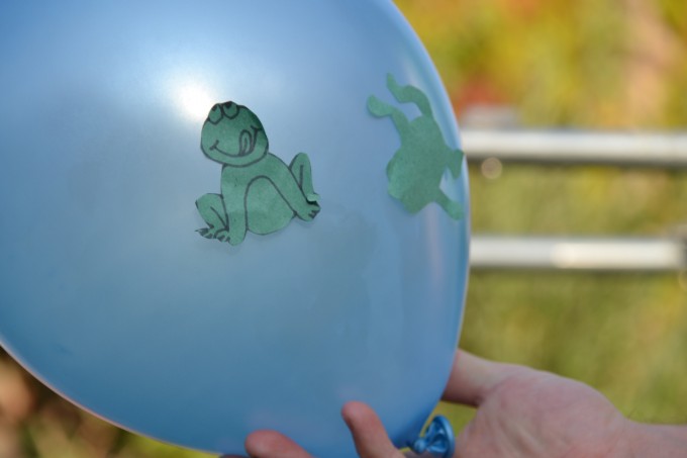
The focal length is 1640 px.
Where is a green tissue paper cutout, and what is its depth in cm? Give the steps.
Location: (417, 153)
Opposite edges: (391, 75), (452, 217)
Size in pixels = sqrt((452 - 391)**2 + (217 - 75)**2) = 155 px
Physical size ~ 7.5 cm
Distance from the camera = focal length * physical size / size in pixels = 1640 * 7.5 / 155 = 79.4 cm
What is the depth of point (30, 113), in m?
0.750
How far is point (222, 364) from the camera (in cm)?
75.4
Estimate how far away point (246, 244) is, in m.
0.746
